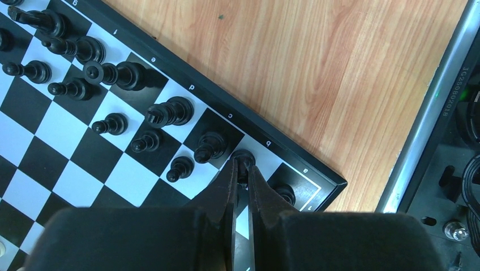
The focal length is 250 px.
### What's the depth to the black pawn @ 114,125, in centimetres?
16.3 cm.

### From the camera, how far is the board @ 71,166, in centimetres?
18.2 cm.

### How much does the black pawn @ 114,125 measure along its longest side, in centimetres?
2.2 cm.

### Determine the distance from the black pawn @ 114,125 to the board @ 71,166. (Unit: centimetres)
5.6 cm.

